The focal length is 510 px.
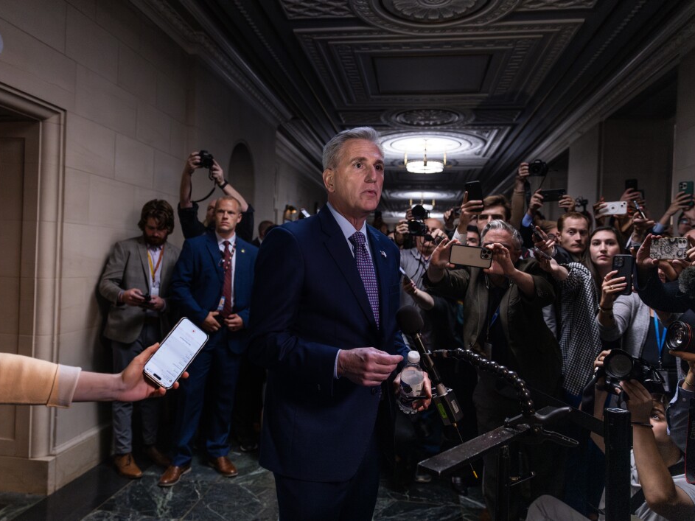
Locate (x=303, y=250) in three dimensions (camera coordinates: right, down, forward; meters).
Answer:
(-0.13, -0.03, 1.49)

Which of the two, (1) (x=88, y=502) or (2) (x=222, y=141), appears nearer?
(1) (x=88, y=502)

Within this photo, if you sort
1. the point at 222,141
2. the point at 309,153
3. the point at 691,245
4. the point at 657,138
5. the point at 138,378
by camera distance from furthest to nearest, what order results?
the point at 309,153
the point at 657,138
the point at 222,141
the point at 691,245
the point at 138,378

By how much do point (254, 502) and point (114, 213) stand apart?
2112 mm

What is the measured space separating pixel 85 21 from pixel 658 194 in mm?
6542

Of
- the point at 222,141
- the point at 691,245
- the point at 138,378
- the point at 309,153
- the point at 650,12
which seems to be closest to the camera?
the point at 138,378

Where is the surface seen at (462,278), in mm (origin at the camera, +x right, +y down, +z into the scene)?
(576, 92, 2536)

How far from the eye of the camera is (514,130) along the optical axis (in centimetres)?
820

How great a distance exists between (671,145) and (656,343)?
18.0ft

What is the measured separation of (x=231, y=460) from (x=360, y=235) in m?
2.35

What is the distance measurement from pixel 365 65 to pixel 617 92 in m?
2.98

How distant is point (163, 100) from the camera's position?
13.9 feet

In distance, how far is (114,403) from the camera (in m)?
3.25

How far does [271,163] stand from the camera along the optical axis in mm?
7175

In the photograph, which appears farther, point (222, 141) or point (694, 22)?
point (222, 141)

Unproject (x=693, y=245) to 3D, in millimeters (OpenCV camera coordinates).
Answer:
(1596, -72, 2339)

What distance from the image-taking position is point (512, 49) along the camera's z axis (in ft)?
16.9

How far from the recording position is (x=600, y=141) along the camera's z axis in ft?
21.7

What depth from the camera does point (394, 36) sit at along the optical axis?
491cm

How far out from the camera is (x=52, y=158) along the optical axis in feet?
9.50

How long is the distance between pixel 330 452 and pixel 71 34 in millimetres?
2944

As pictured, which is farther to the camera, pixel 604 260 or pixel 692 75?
pixel 692 75

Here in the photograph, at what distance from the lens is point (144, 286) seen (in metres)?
3.32
